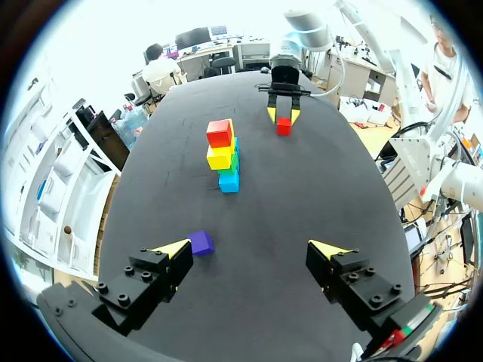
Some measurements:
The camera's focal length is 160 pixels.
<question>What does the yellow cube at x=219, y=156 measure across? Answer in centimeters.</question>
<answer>Roughly 3.7 cm.</answer>
